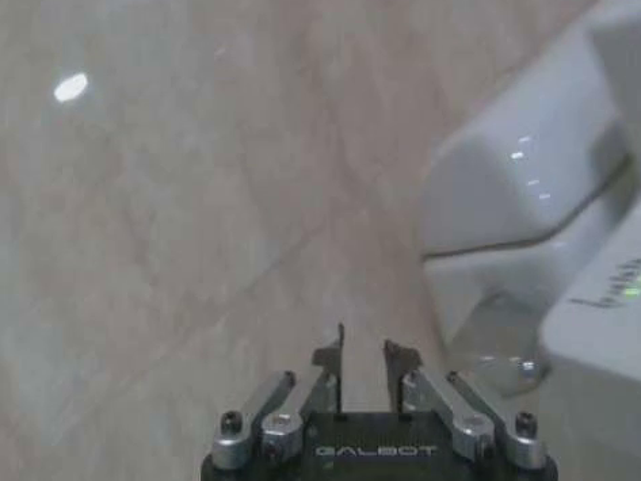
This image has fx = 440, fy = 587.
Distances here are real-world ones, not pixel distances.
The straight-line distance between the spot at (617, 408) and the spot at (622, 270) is 59mm.
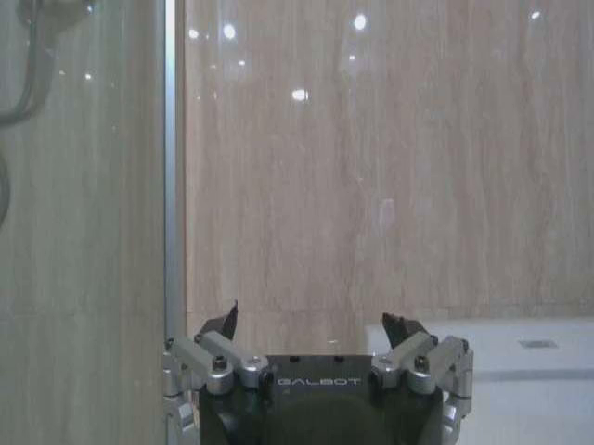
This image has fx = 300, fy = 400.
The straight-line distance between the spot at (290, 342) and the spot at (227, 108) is 391mm.
